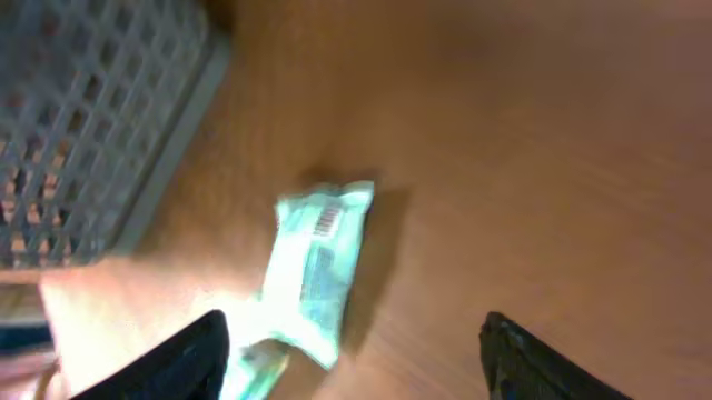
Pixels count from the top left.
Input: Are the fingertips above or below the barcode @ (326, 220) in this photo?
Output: Below.
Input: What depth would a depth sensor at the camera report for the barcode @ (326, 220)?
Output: About 25.7 cm.
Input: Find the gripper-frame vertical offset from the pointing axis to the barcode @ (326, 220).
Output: Down 5.0 cm.
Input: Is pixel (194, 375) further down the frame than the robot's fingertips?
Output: Yes.
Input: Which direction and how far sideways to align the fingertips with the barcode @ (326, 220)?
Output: Left 2.0 cm.
